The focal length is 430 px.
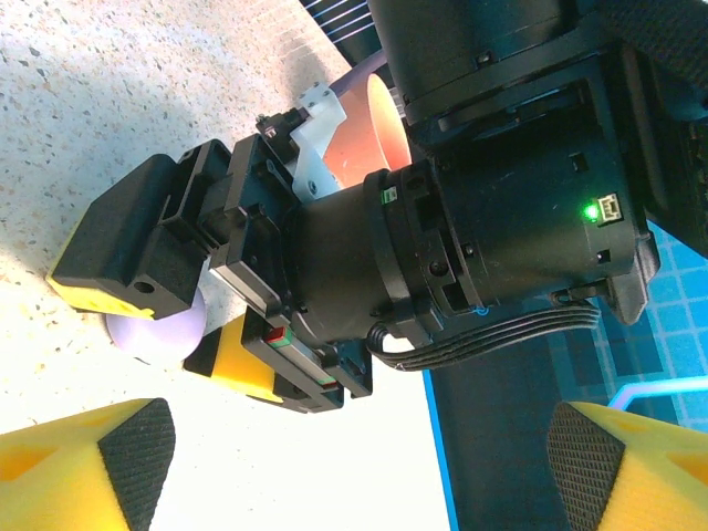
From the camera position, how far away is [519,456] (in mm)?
602

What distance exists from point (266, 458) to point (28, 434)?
213mm

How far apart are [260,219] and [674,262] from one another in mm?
608

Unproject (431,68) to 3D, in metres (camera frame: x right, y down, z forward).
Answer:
(0.021, -0.054, 0.118)

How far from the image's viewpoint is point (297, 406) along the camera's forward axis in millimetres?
198

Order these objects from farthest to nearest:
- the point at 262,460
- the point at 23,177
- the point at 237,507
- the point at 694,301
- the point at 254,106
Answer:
the point at 694,301 → the point at 254,106 → the point at 262,460 → the point at 237,507 → the point at 23,177

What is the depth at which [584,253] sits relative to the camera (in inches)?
4.78

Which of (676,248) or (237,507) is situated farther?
(676,248)

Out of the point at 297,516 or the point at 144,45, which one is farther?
the point at 297,516

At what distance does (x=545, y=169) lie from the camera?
0.119 meters

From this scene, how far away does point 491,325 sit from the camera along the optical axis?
0.149 m

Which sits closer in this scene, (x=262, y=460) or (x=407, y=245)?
(x=407, y=245)

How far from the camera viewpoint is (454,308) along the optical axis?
0.141 metres

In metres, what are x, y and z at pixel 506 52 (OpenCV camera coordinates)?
(0.039, -0.055, 0.110)

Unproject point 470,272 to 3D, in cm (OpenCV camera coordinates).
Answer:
(3.5, 0.2, 13.0)

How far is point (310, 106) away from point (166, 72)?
12.0 cm

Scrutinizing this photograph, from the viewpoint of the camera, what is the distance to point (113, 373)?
0.188 m

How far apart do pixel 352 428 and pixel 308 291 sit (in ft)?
0.876

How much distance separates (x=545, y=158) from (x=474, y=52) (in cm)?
3.5

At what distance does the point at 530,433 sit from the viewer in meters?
0.600

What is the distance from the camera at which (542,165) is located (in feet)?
0.392

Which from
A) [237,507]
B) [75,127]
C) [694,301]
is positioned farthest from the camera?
[694,301]

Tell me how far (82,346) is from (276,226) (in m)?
0.102
